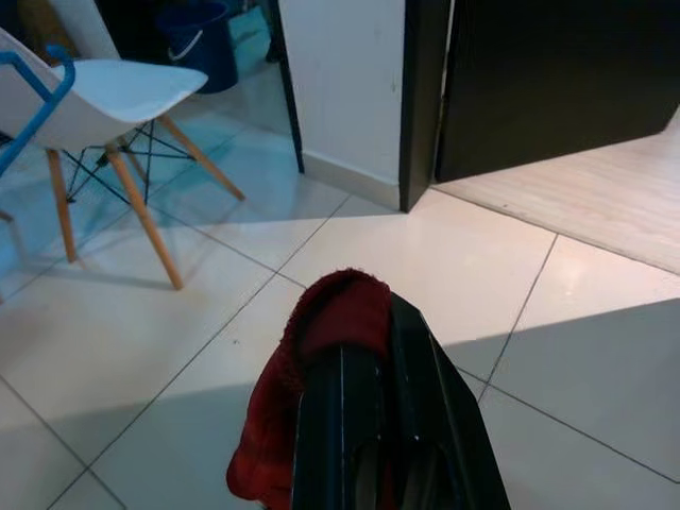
(1) What's the camera depth reading for the red cloth near column 324, row 340? Round it.
Solution: Approx. 8 centimetres.
(2) Along the camera's optical axis, how much farther is the point at column 175, row 135 than the point at column 494, row 355? Round it.
Solution: Approx. 18 centimetres.
(3) Work out how far the point at column 379, row 87 is from the camera's viewpoint. Round it.
Solution: Approx. 99 centimetres.
(4) In this picture, how far from the camera is the point at column 342, row 350? Round it.
Solution: Approx. 8 centimetres.
(5) Let me know how far beyond the point at column 298, row 383 the point at column 564, row 282 sits along the viewing direction. Round it.
Solution: Approx. 94 centimetres.
(6) does the camera sit more than 67 centimetres from the point at column 517, row 205
Write 1 for yes and 0 for no.
Solution: 1
